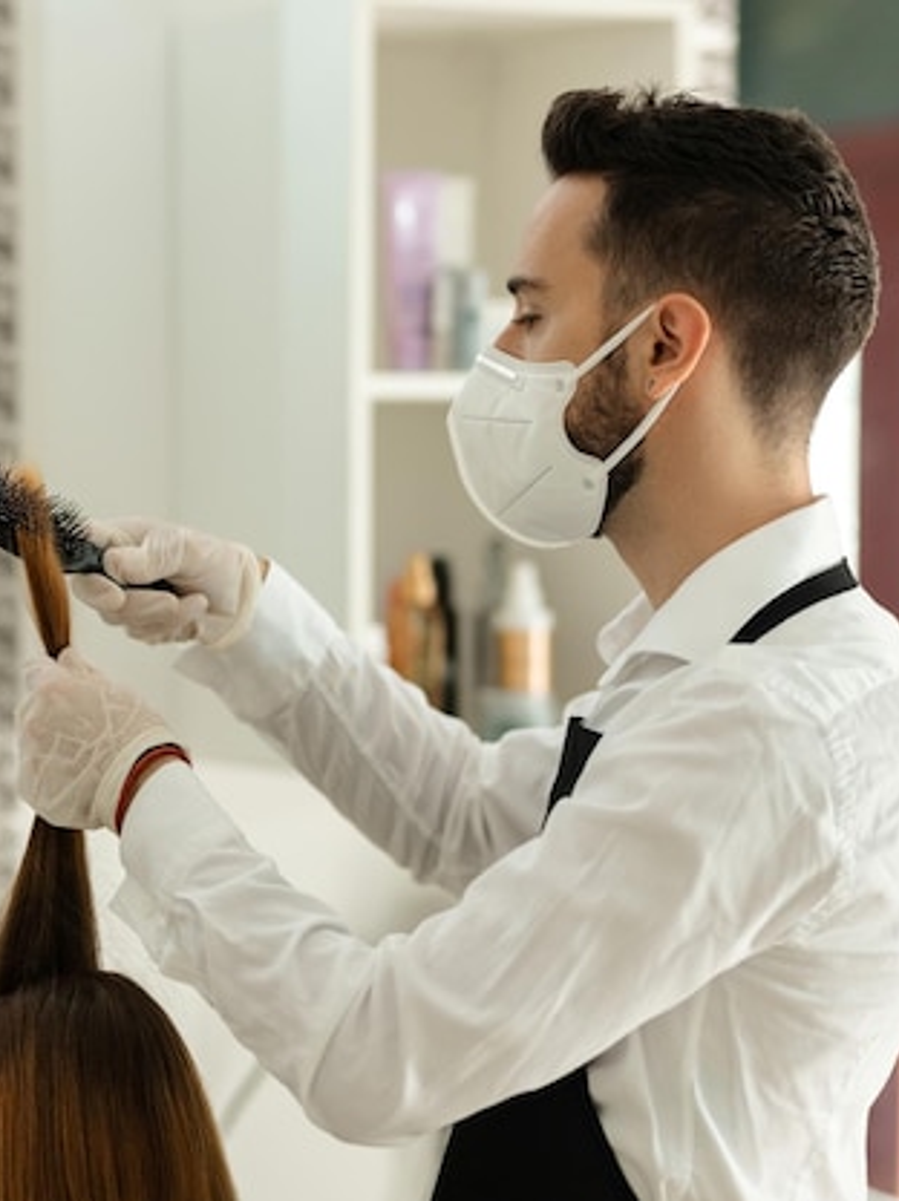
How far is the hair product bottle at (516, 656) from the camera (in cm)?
361.6
